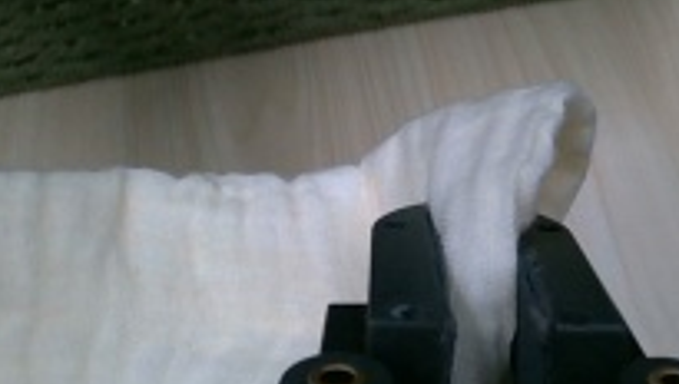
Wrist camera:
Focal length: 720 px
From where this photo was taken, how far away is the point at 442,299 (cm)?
The depth is 7.6 centimeters.
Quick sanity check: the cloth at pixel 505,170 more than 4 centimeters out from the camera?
Yes.
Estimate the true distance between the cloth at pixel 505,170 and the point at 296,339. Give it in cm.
They're about 3.3 centimeters apart.
